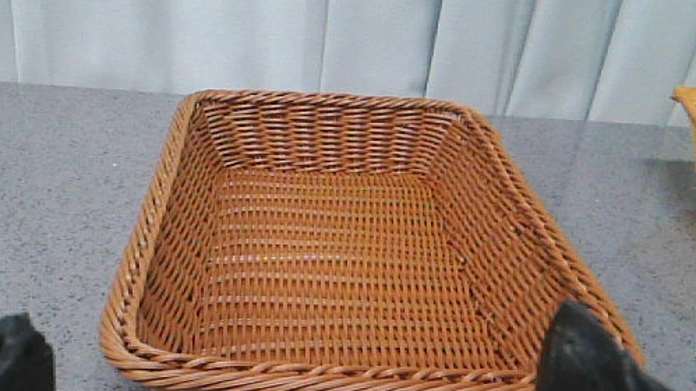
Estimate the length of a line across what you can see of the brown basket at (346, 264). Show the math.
Physical span ≈ 24.0 cm
Opposite edges: (122, 263), (582, 263)
Apparent span = 582 − 122 = 460 px
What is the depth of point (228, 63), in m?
0.72
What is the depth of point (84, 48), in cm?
70.3
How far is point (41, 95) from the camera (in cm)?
69.2
